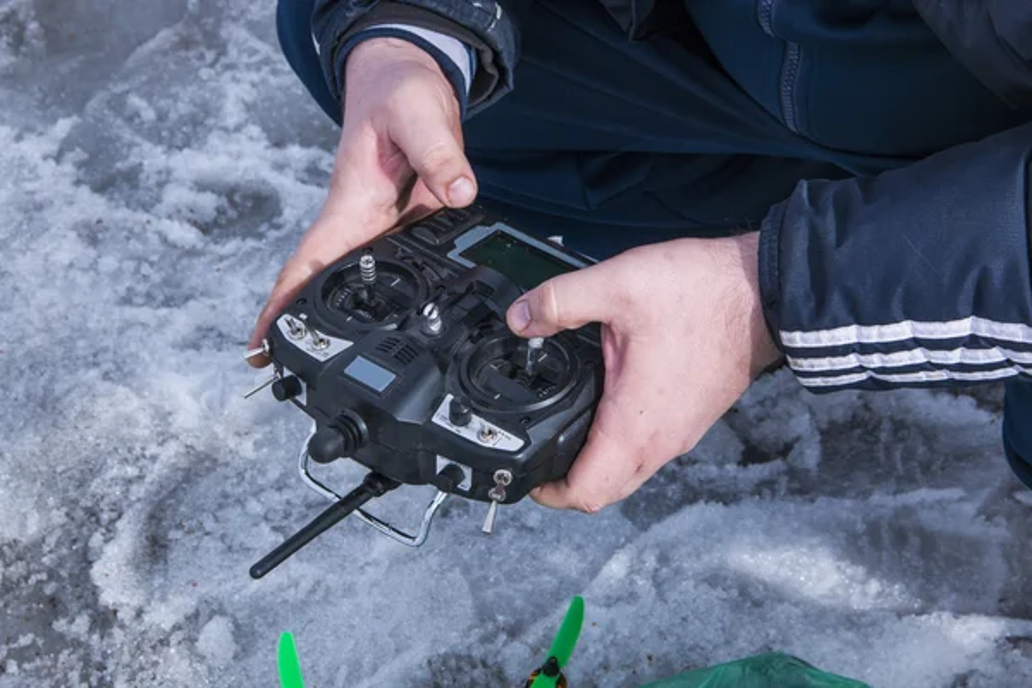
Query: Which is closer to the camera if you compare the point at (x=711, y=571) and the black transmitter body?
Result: the black transmitter body
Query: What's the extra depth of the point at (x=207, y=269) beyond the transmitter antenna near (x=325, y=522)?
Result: 0.313 meters
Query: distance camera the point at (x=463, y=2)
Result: 0.903 meters
